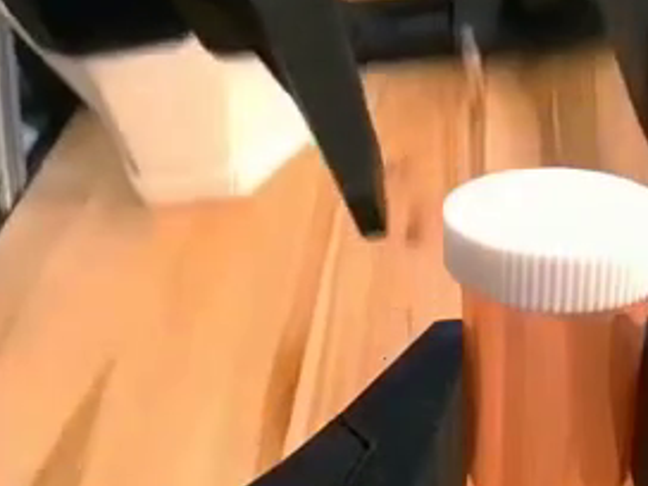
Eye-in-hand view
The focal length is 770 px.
- How much further from the camera does point (86, 303) appear to be than the orange-bodied medicine bottle @ (551, 413)? Give it in cm.
- 37.8 centimetres.
- Report the depth value at point (334, 225). Give it in cm.
- 45.0 centimetres.
- How far back is point (13, 67) relative to point (84, 477), as seen by the camera? Give it in cm.
- 19.3 centimetres.
- Distance from camera: which is greater, point (272, 384) or point (27, 315)?
- Point (27, 315).
- Guess how far point (496, 3) is from the lens. Give it in cm.
- 52.2 centimetres.
- how far apart the orange-bodied medicine bottle @ (551, 413) and point (13, 67)
Give it in cm.
- 55.7 centimetres.
